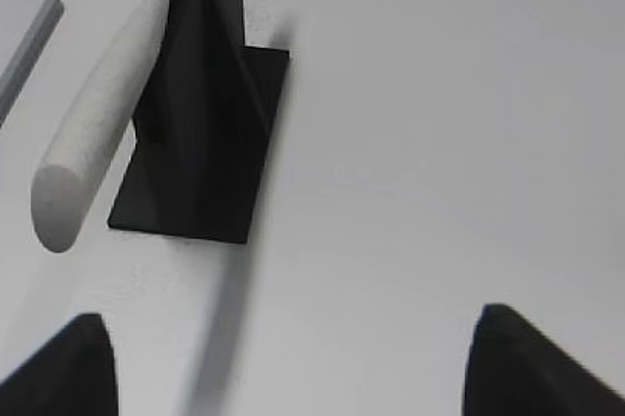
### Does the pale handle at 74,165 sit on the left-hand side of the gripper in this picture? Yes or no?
yes

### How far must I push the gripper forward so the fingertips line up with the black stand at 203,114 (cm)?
It's 29.7 cm.

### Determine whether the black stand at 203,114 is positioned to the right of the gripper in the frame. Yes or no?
no

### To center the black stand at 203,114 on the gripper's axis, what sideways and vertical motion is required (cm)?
Move the gripper 4.4 cm to the left and 4.7 cm down.

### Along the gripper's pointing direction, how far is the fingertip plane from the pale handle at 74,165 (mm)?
147 mm more.

